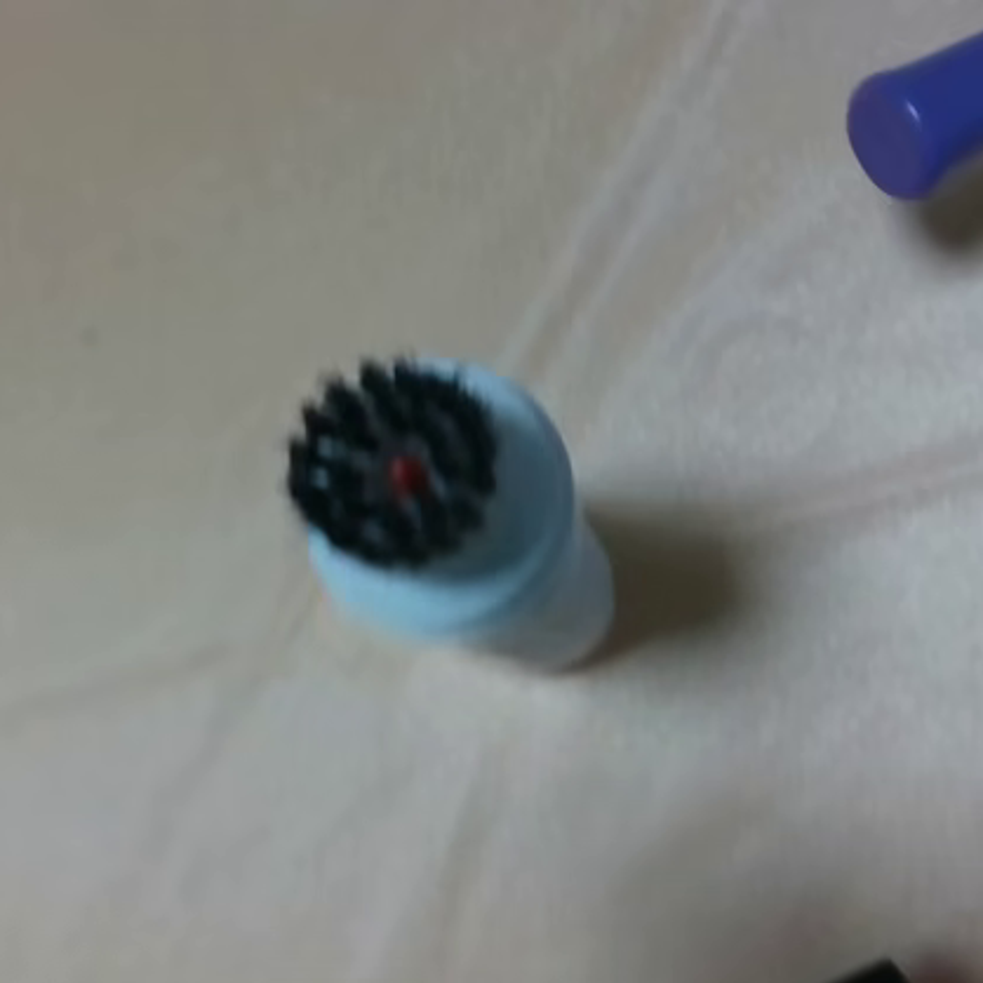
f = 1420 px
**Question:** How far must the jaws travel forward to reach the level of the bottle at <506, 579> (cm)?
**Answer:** 7.5 cm

